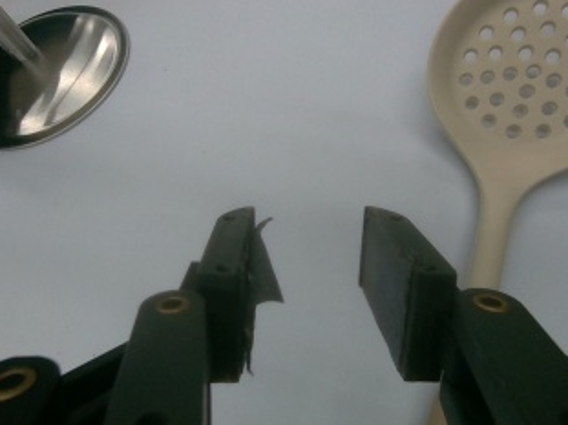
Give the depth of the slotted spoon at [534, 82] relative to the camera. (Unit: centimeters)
20.6
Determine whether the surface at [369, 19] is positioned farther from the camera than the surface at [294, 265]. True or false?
true
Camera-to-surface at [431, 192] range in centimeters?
21.5
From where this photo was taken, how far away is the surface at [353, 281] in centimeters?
20.2
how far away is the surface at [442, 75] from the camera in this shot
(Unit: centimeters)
21.8
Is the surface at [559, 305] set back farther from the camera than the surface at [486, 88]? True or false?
false
